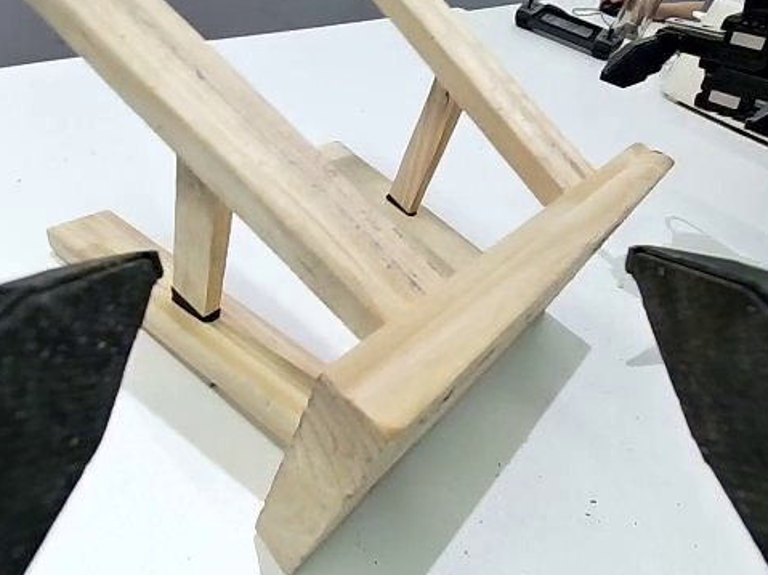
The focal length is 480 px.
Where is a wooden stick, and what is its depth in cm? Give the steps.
Pixel: (525, 136)
Endpoints: (442, 82), (483, 47)
Size in pixels = sqrt((483 - 442)^2 + (82 - 47)^2) = 54 px
True size: about 3.1 cm
Distance from the camera = focal length * true size / size in pixels = 480 * 3.1 / 54 = 27.6 cm
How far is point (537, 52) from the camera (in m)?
0.887
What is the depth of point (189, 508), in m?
0.200
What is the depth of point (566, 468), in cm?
26.2
